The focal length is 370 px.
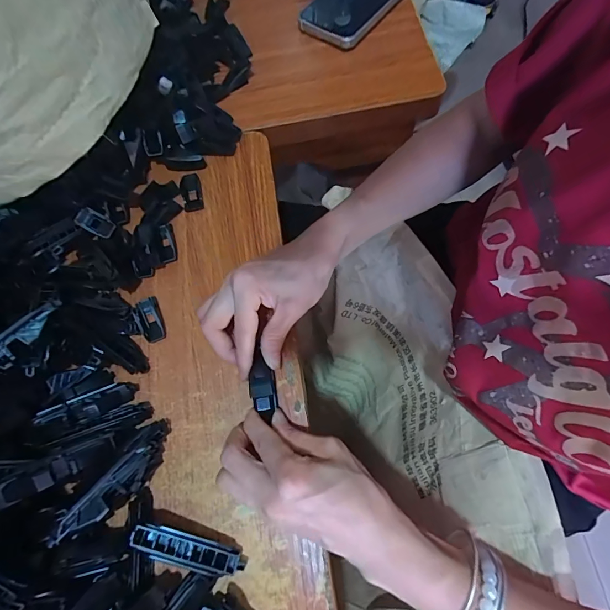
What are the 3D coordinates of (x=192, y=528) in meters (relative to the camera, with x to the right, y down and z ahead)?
(-0.084, 0.167, 0.278)

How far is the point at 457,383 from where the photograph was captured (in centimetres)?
31.0

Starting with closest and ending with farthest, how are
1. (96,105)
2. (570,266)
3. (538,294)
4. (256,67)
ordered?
1. (570,266)
2. (538,294)
3. (96,105)
4. (256,67)

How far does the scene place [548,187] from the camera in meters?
0.213

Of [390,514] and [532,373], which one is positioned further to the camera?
[532,373]

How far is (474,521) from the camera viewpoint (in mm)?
301

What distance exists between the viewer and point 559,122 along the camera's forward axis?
0.214 meters

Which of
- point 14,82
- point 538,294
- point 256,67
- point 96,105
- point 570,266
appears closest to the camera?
point 570,266

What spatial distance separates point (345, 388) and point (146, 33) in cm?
49.3

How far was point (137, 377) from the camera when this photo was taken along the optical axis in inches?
12.60

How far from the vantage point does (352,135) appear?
0.447 metres

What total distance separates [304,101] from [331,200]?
4.39 inches

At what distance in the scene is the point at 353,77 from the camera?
422 millimetres

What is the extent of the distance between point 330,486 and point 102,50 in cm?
39.8

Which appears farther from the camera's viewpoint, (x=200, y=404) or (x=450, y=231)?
(x=450, y=231)

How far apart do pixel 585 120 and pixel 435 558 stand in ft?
0.871

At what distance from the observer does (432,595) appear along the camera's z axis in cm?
22.2

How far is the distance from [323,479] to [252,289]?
0.136 m

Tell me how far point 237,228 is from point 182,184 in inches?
3.05

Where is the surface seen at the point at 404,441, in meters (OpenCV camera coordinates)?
(0.112, 0.154, 0.419)

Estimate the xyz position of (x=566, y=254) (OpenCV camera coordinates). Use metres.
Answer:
(0.150, -0.029, 0.215)

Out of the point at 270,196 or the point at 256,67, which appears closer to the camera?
the point at 270,196

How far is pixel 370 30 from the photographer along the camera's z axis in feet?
1.422
